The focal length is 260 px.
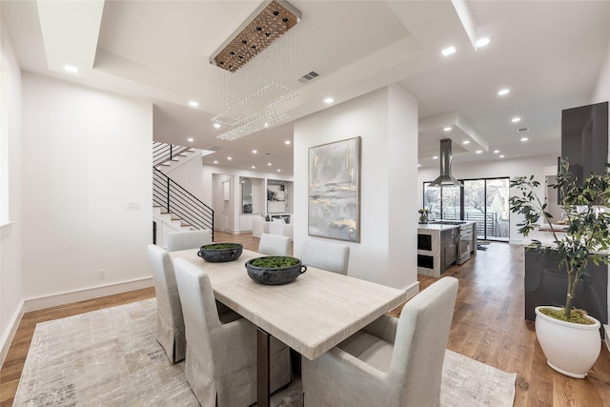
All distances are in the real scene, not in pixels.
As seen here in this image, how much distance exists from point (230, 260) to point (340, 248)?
1048 mm

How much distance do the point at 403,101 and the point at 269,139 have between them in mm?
3256

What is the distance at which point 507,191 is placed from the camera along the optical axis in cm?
830

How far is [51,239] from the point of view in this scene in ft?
10.2

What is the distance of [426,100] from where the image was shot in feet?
12.1

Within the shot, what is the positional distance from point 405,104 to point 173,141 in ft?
16.6

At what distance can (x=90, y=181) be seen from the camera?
3287 mm

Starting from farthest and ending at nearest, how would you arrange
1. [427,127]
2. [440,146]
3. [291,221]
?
[291,221] > [440,146] > [427,127]

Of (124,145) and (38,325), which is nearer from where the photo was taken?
(38,325)

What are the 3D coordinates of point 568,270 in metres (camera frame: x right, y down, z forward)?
(2.13, 0.54, 2.09)

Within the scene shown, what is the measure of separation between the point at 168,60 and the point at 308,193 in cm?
246

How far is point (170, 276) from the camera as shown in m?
1.90

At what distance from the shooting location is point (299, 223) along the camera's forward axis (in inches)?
169

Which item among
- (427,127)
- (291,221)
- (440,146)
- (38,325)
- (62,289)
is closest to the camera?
(38,325)

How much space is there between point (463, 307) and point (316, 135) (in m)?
3.05

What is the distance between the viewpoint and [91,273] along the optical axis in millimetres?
3346

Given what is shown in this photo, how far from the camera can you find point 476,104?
12.4 feet

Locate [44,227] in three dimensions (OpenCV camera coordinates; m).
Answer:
(-3.07, 0.28, 3.04)

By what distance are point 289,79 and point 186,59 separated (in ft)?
3.92

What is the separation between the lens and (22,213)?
289 centimetres

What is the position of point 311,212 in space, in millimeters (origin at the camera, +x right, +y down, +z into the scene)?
(97, 134, 4043)

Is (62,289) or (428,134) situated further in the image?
(428,134)
